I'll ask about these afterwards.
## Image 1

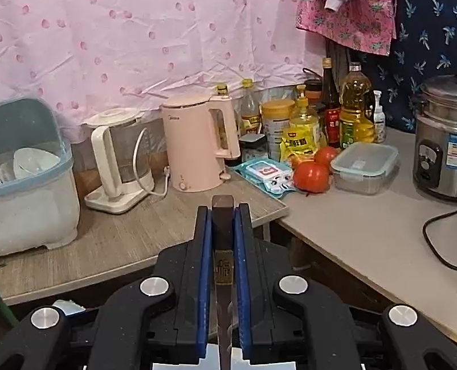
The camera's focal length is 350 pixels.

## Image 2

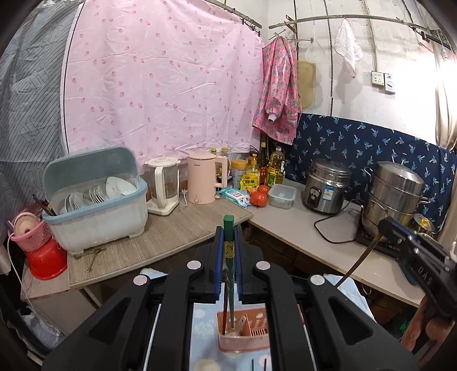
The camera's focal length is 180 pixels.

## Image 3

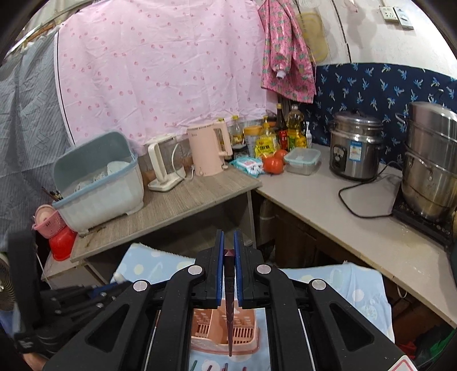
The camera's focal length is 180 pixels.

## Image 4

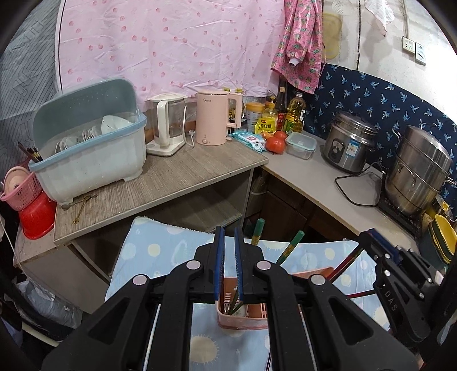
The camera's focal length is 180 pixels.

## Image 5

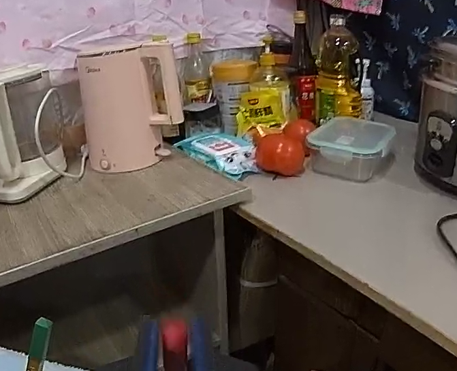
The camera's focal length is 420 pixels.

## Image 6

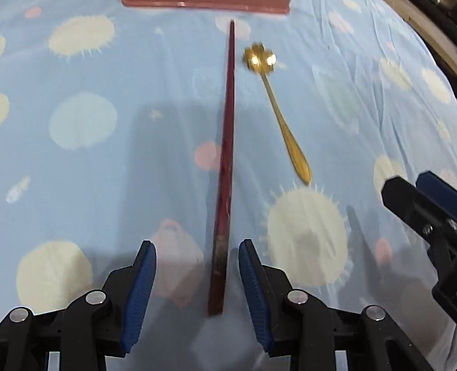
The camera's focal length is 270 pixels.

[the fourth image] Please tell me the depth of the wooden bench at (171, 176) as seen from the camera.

21.5 inches

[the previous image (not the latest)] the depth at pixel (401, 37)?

39.4 inches

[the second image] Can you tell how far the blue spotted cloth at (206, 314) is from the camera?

15.1 inches

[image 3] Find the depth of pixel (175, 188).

29.5 inches

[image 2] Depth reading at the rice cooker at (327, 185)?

30.8 inches

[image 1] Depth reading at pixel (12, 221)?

24.5 inches

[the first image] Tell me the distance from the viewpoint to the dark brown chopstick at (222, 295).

4.8 inches

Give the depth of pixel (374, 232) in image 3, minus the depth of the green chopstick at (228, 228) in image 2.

9.7 inches

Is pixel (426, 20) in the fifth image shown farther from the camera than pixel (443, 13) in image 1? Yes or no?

yes

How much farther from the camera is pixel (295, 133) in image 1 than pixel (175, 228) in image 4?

20.7 inches

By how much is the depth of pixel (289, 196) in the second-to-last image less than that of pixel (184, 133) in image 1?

5.6 inches

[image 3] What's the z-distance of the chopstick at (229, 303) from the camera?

4.1 inches

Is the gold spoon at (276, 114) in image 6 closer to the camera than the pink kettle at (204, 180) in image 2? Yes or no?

yes

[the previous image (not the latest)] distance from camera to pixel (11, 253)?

20.9 inches

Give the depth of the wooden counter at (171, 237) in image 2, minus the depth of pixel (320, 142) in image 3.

-17.5 inches

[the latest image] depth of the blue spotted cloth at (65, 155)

5.5 inches

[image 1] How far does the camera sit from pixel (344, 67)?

40.1 inches

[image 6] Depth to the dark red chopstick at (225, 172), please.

6.2 inches

